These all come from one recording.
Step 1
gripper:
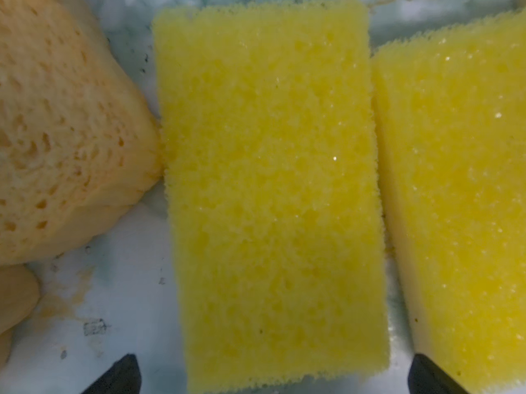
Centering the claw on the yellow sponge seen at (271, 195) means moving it 0.0 cm to the right and 5.2 cm up.
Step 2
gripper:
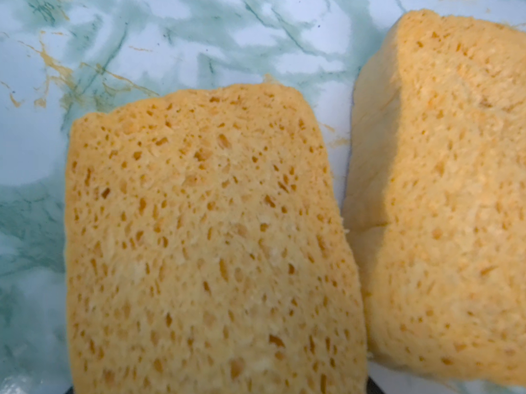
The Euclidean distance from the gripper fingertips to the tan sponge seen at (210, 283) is 3.8 cm.
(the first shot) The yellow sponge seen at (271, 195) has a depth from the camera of 8.9 cm.
